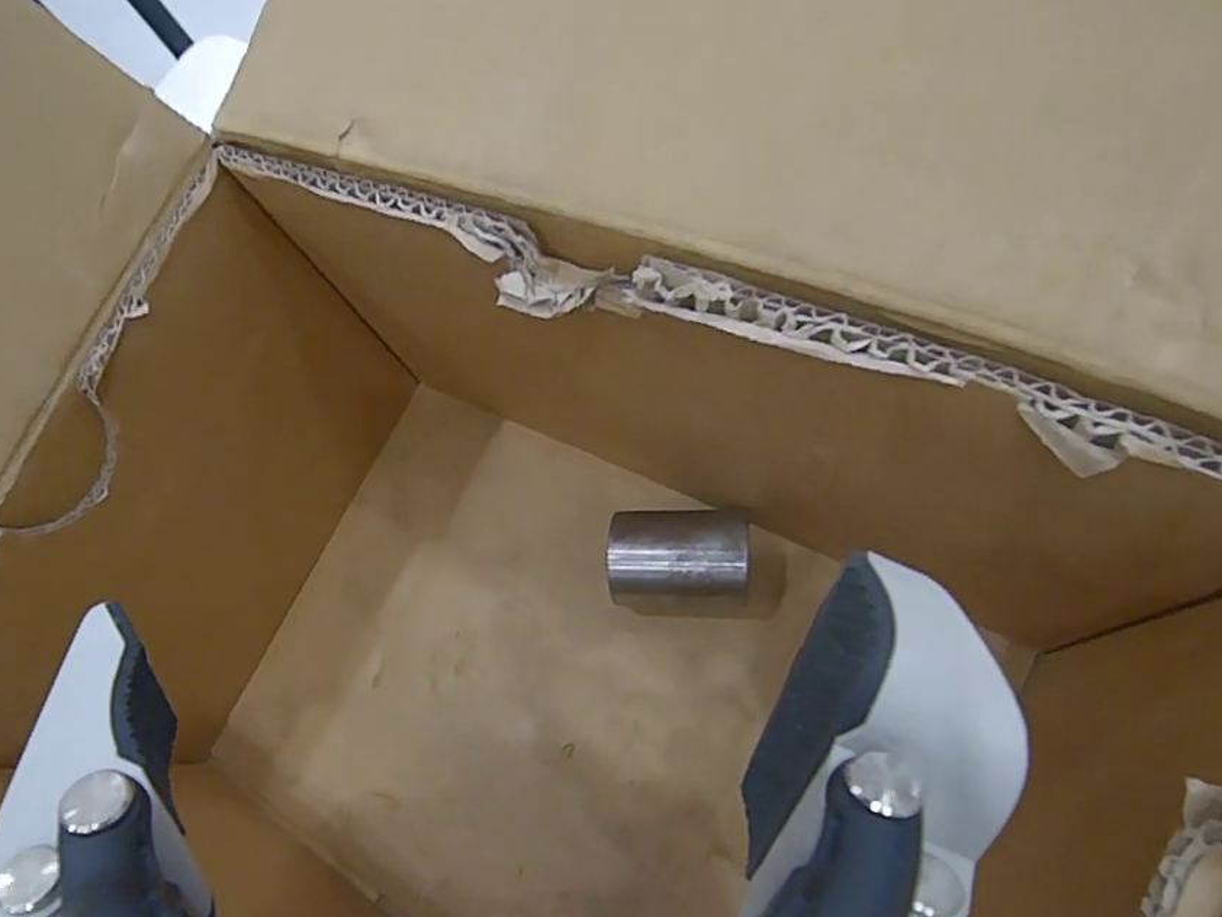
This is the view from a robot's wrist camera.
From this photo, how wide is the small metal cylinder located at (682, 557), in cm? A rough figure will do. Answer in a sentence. Width-wise, the small metal cylinder located at (682, 557) comes in at 5 cm.
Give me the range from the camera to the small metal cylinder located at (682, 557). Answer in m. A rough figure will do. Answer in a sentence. The camera sees the small metal cylinder located at (682, 557) at a depth of 0.26 m.
